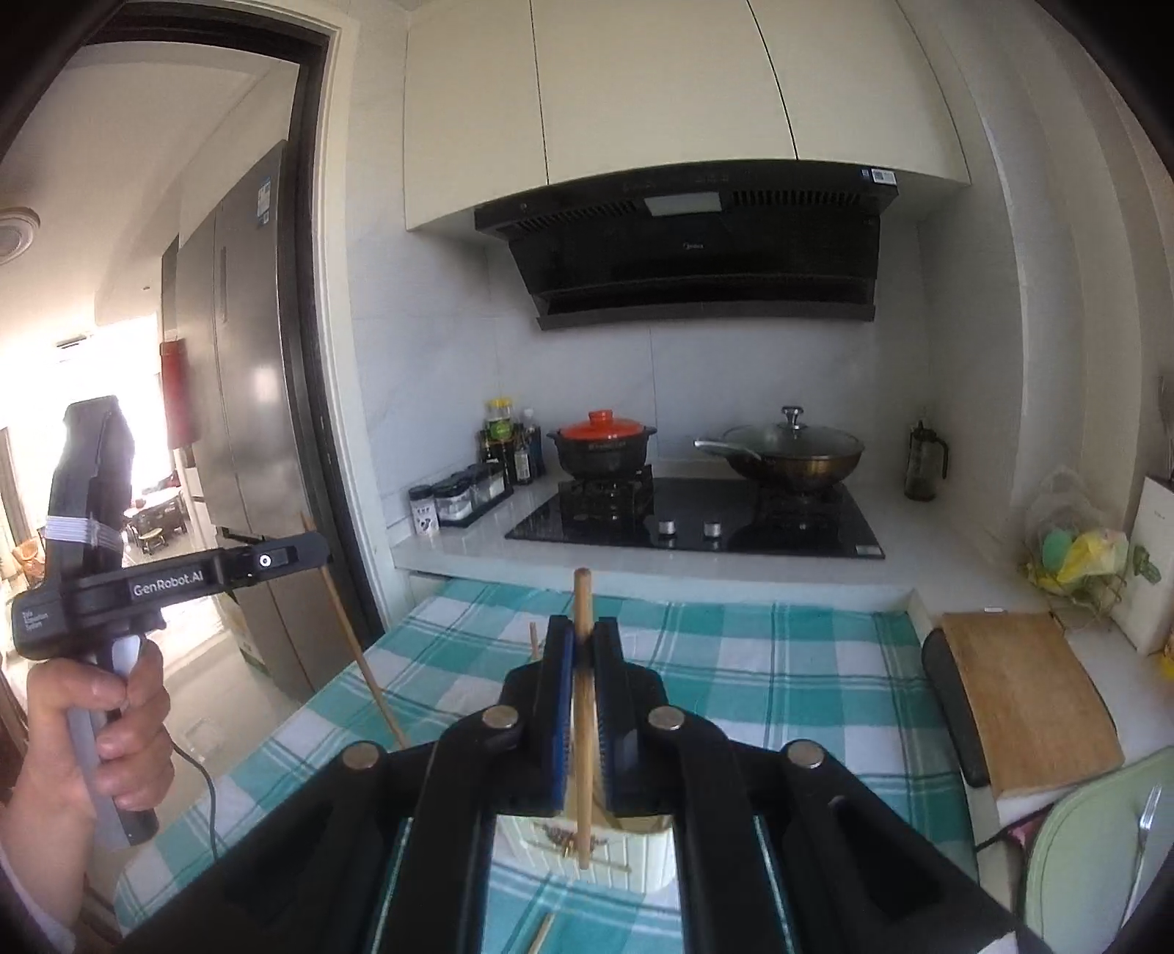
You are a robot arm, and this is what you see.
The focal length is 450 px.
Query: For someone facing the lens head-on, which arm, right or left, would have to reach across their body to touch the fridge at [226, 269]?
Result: left
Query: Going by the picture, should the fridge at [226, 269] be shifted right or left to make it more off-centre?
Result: left
